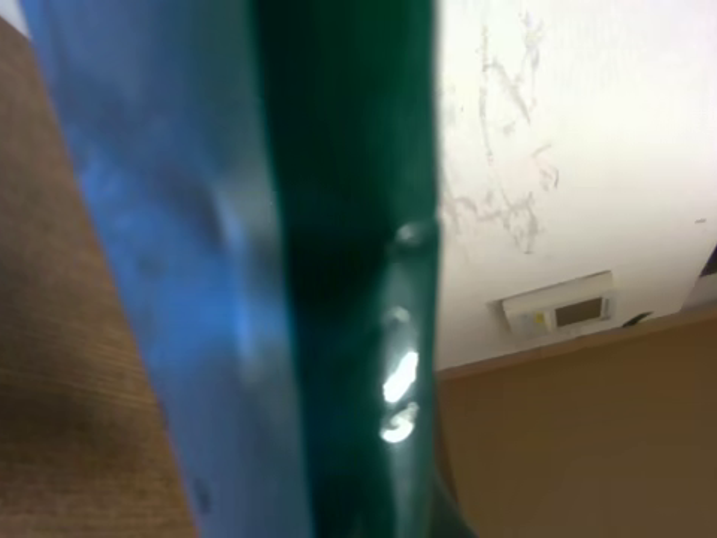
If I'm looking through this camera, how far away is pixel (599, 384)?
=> About 71.1 centimeters
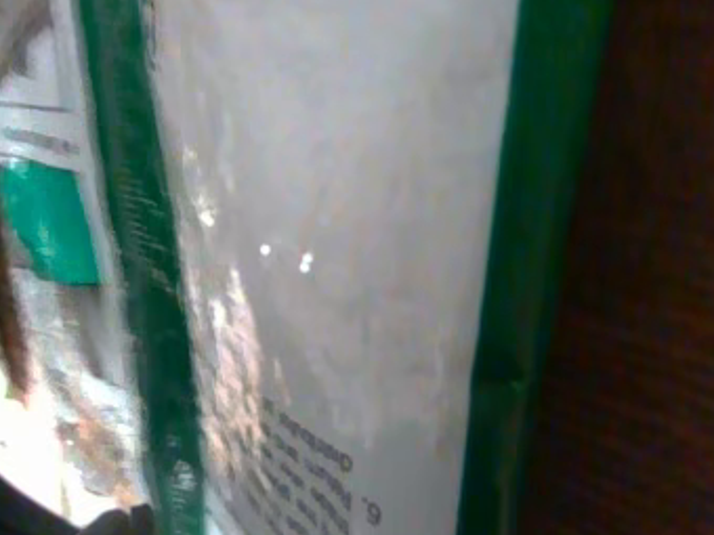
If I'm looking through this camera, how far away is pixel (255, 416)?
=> About 9.3 centimeters
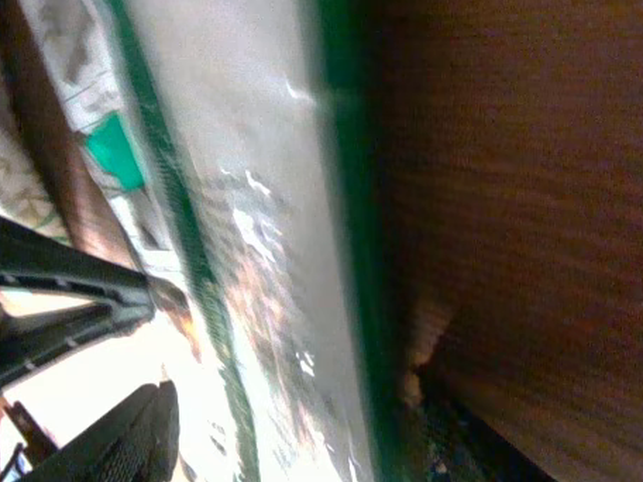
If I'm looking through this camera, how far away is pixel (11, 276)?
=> About 13.9 centimeters
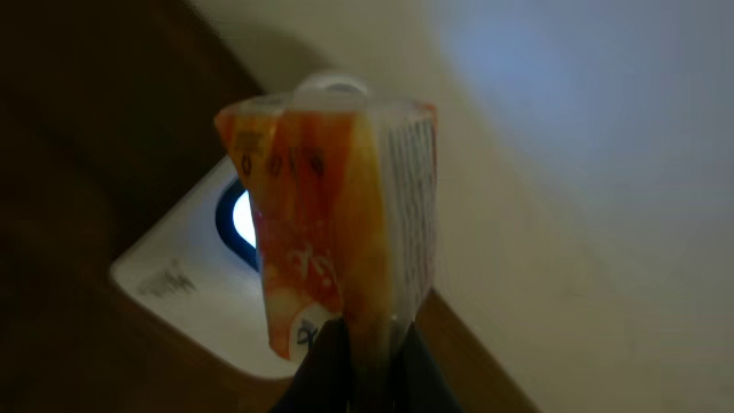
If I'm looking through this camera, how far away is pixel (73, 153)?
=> About 16.7 centimeters
